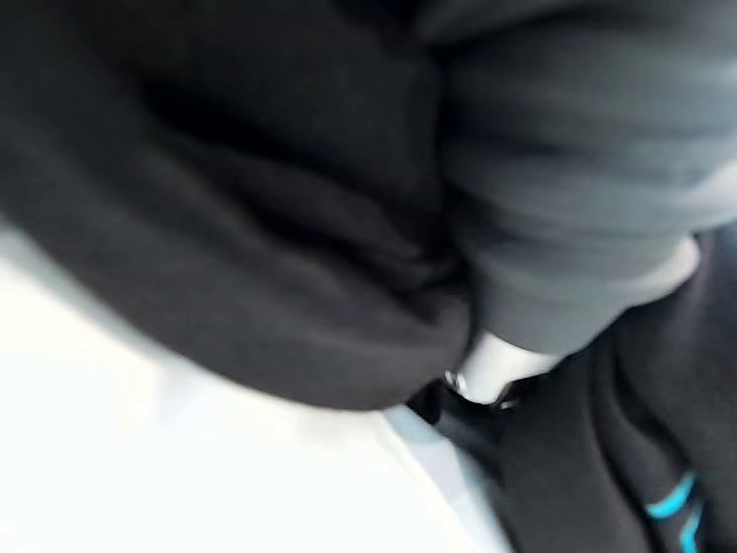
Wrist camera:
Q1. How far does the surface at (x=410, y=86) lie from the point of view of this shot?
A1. Maybe 7 cm.

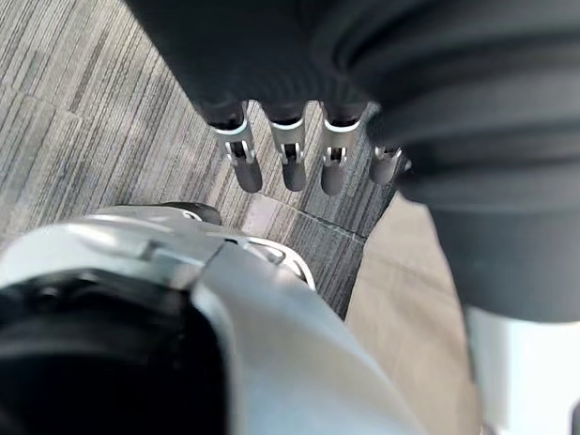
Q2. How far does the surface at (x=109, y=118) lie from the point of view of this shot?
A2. Maybe 51 cm.

